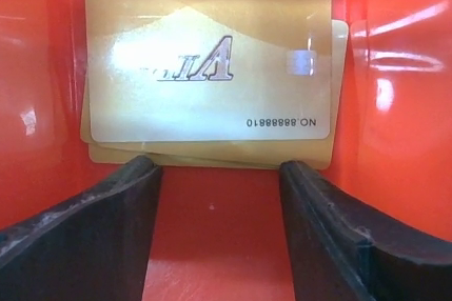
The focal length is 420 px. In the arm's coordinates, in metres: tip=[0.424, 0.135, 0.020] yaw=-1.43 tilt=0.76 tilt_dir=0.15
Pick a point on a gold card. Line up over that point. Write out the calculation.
Gold card: pixel (230, 62)
Spot straight below the gripper: (216, 168)
Offset right in the image: about 0.004 m
Offset up in the image: about 0.038 m
Image right, in the arm's axes = (cos(yaw), sin(yaw)) = (cos(-1.43), sin(-1.43)) = (0.140, -0.990)
Image up, in the arm's axes = (-sin(yaw), cos(yaw)) = (0.990, 0.140)
Move = offset right * image right + offset up * image up = 0.004 * (0.140, -0.990) + 0.038 * (0.990, 0.140) = (0.038, 0.001) m
Target = tip + move = (0.424, 0.135) + (0.038, 0.001) = (0.462, 0.136) m
Distance to move = sqrt(0.038^2 + 0.001^2) = 0.038 m
Lined up before the move (within 0.02 m)? 0.038 >= 0.02, so no
